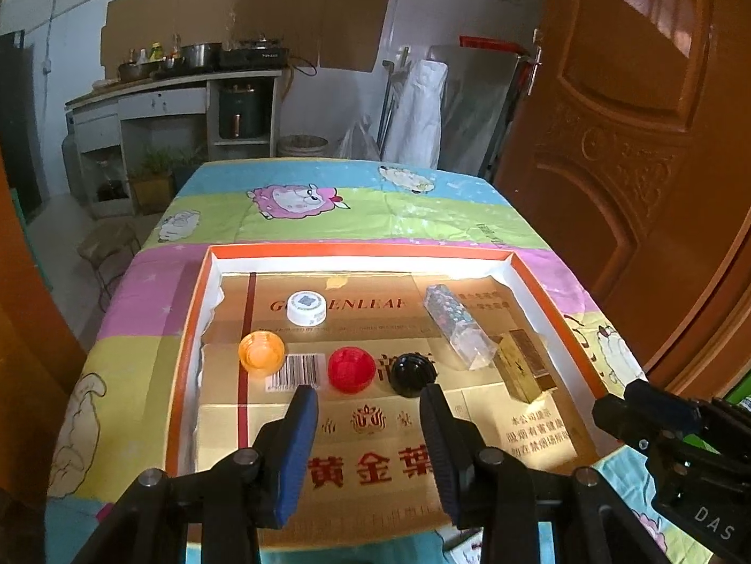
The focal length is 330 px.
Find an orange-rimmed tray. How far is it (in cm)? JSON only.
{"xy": [191, 341], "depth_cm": 19.6}
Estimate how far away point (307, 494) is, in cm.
16.0
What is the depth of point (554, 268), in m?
0.39
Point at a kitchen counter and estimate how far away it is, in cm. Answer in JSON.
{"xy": [172, 95], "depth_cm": 106.9}
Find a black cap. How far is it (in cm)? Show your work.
Pixel: (414, 374)
Endpoints: (392, 388), (428, 358)
Size in pixels = sqrt((428 - 392)**2 + (388 - 358)**2) = 47 px
Real size ~ 3.2 cm
Depth = focal length * real size / size in pixels = 330 * 3.2 / 47 = 22.5 cm
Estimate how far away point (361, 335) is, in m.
0.25
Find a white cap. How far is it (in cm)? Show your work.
Pixel: (307, 307)
Endpoints: (286, 309), (326, 309)
Size in pixels = 326 - 286 = 40 px
Real size ~ 3.0 cm
Depth = focal length * real size / size in pixels = 330 * 3.0 / 40 = 24.8 cm
